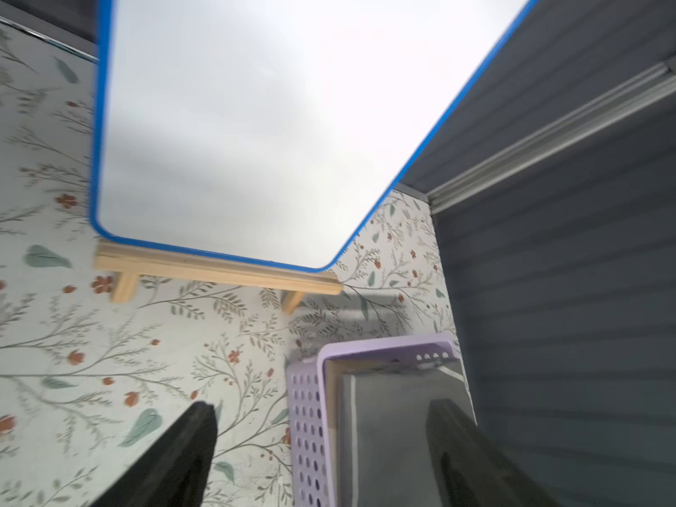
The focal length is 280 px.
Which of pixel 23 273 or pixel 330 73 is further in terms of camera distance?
pixel 23 273

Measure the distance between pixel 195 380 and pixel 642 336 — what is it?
625 mm

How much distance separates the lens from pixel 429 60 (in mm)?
184

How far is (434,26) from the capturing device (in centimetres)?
17.1

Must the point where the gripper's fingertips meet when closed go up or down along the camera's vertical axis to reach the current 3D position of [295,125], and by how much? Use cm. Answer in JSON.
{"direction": "up", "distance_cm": 12.9}

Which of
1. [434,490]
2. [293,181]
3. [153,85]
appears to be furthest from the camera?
[434,490]

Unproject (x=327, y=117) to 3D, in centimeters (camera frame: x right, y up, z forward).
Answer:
(-0.8, 8.4, 18.7)

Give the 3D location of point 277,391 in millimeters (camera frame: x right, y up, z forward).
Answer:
(-71, -150, 324)

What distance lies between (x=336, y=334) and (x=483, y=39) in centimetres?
33.5

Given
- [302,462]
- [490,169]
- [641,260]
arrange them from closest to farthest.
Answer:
[302,462] < [641,260] < [490,169]

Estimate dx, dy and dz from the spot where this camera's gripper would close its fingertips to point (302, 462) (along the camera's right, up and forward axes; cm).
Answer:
(-3.1, -15.2, 19.7)

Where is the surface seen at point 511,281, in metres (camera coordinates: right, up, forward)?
(0.347, -0.053, 0.600)

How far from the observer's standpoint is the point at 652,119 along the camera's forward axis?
1.581ft

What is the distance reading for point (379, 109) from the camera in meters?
0.196

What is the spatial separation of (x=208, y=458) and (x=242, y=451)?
0.239m

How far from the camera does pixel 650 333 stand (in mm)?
454

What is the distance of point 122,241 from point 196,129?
0.102 metres

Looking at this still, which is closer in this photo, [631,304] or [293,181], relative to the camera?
[293,181]

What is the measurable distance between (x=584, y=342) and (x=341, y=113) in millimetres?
564

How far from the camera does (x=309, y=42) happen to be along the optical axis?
15.4 cm

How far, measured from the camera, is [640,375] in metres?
0.455

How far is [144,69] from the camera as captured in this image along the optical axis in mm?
136

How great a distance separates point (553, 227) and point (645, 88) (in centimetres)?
22.7

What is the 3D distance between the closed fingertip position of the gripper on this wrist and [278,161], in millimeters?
155

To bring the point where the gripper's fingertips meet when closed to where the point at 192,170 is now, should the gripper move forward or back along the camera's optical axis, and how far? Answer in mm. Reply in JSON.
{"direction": "forward", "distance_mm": 86}

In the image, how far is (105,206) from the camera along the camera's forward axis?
0.177 metres

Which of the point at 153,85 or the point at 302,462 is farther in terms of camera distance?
the point at 302,462
